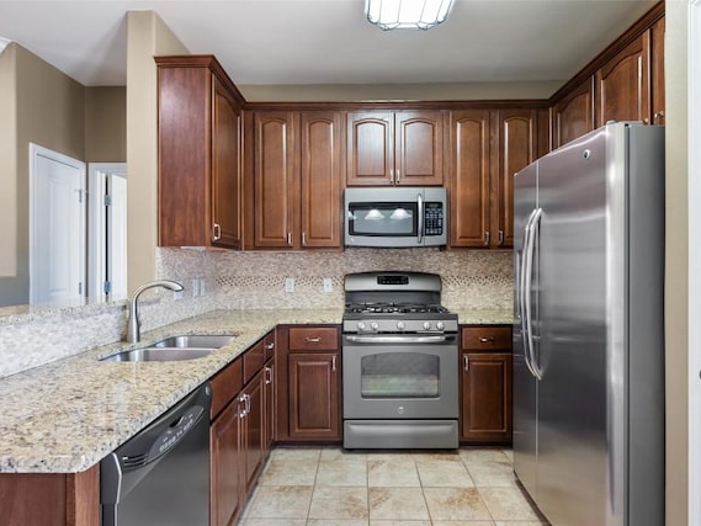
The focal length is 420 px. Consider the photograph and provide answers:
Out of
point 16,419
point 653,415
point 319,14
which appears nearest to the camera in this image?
point 16,419

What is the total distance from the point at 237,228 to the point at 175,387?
1813mm

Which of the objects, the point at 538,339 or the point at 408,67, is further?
the point at 408,67

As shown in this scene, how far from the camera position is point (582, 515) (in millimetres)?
1649

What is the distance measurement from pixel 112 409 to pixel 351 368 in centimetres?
183

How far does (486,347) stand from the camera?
111 inches

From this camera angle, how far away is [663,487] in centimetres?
148

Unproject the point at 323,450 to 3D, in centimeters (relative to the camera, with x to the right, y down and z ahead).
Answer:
(-18, 126, 285)

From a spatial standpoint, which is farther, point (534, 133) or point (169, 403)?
point (534, 133)

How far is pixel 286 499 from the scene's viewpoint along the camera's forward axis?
227 centimetres

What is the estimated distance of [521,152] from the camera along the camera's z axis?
3057 millimetres

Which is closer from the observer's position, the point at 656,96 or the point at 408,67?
the point at 656,96

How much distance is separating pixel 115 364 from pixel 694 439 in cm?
199

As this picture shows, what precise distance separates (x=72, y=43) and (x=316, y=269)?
7.41 ft

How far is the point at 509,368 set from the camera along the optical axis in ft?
9.23

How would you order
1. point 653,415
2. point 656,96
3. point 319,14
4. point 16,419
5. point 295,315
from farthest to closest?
point 295,315 > point 319,14 > point 656,96 > point 653,415 > point 16,419

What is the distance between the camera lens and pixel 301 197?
3114mm

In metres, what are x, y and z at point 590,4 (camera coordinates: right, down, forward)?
(1.33, -1.43, 2.34)

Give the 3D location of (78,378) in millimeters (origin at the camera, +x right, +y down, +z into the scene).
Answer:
(-901, 383, 1399)

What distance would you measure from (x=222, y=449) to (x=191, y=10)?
2.32 m

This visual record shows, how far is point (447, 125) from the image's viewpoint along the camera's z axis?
3075 mm

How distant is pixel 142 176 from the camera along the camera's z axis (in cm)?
239

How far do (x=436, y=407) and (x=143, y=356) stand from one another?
1.81 metres
